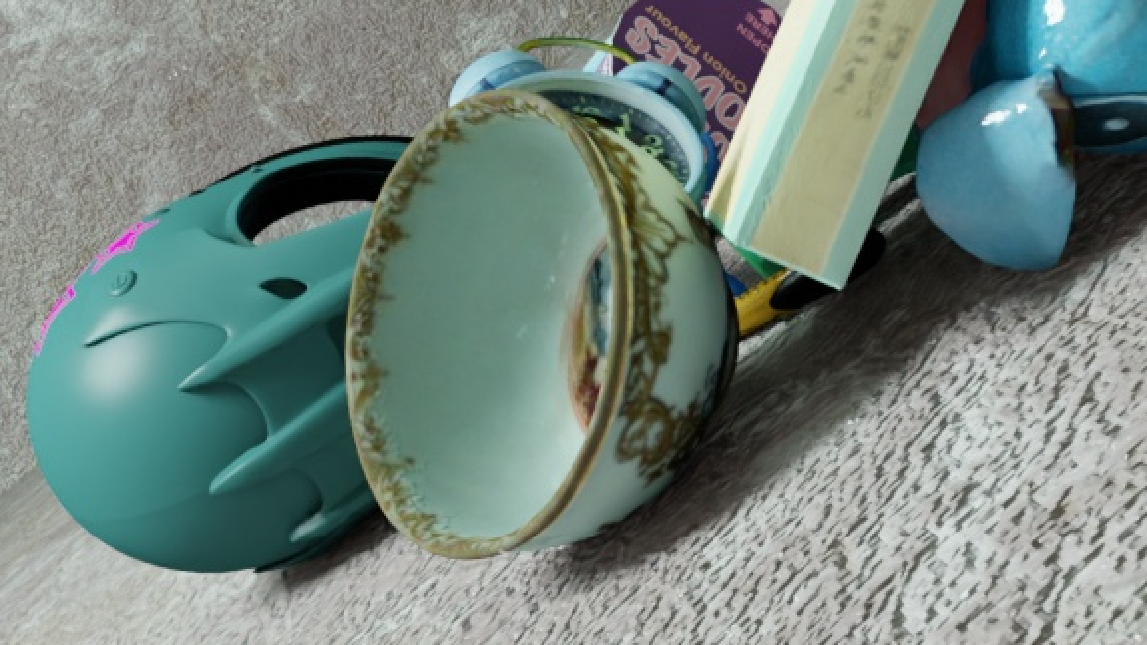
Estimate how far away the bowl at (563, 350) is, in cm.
64.0
